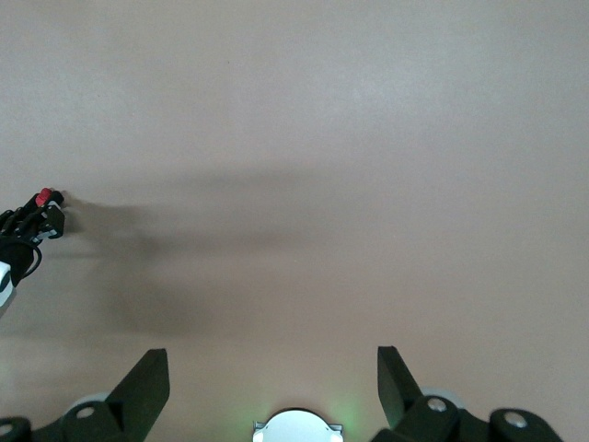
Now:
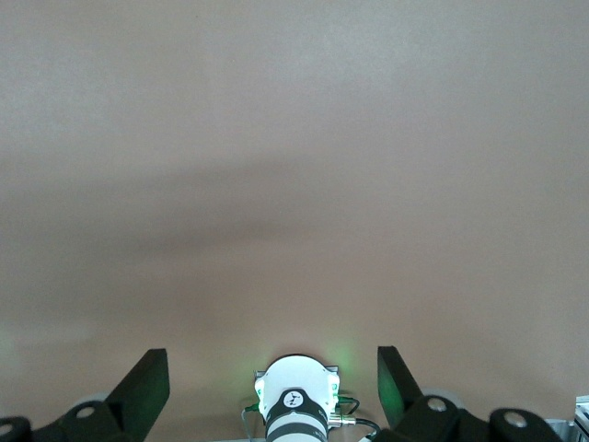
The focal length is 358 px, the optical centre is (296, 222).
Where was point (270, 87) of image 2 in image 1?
[294, 135]
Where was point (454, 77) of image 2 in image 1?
[484, 140]
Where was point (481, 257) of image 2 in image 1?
[502, 324]
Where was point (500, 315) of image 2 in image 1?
[519, 387]
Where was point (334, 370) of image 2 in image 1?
[338, 429]
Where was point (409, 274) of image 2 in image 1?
[423, 336]
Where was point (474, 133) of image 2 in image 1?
[502, 197]
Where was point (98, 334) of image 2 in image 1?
[97, 368]
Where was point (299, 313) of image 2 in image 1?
[305, 365]
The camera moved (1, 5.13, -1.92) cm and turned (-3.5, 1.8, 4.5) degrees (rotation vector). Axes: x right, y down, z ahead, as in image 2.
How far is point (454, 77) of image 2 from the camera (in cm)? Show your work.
Same point in image 1: (484, 140)
Lens distortion: small
Without the rotation = (484, 140) rotated by (3.5, -1.8, -4.5) degrees = (465, 104)
Shift in y = 104 - 77 = 27 px
Pixels from centre = 104 - 222 = -118 px
Depth = (focal length · move down - pixels from centre · move ahead) / shift = (358 · 5.13 - (-118) · (-1.92)) / 27 = (1836.54 - 226.56) / 27 = 1609.98 / 27 = 59.6 cm
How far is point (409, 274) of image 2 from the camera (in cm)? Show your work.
Same point in image 1: (423, 336)
Lens distortion: small
Without the rotation = (423, 336) rotated by (3.5, -1.8, -4.5) degrees = (416, 302)
Shift in y = 302 - 274 = 28 px
Pixels from centre = 302 - 222 = 80 px
Depth = (focal length · move down - pixels from centre · move ahead) / shift = (358 · 5.13 - 80 · (-1.92)) / 28 = (1836.54 - (-153.6)) / 28 = 1990.14 / 28 = 71.1 cm
